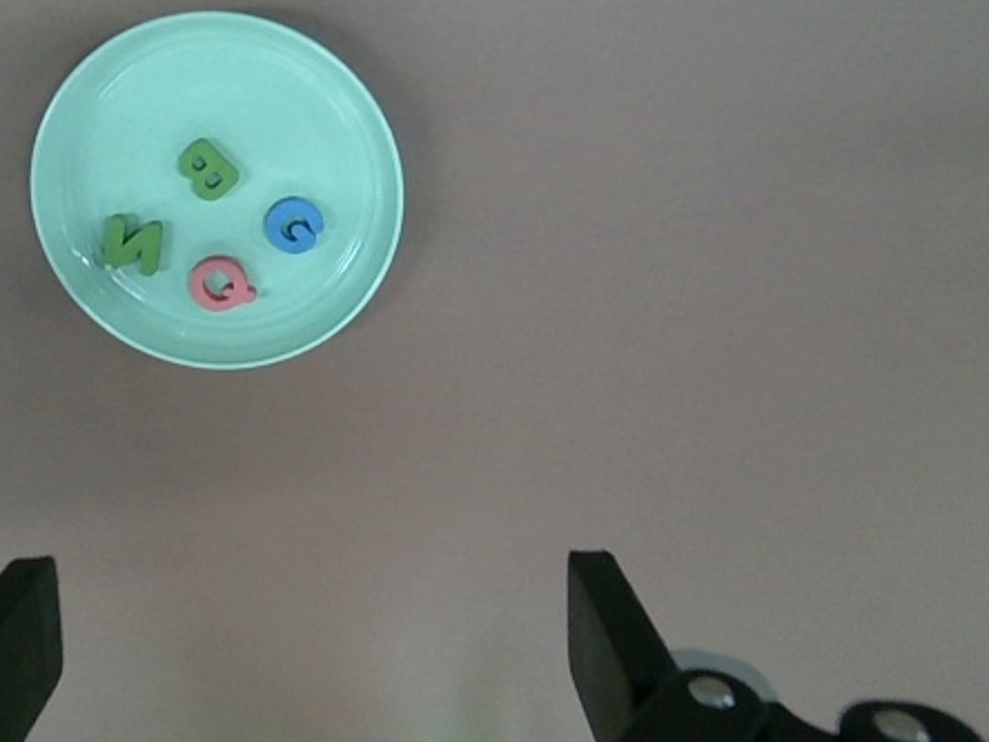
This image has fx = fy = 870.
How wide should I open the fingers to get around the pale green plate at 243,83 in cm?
The pale green plate at 243,83 is approximately 19.7 centimetres in width.
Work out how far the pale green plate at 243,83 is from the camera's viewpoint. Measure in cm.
The camera is separated from the pale green plate at 243,83 by 46.0 centimetres.
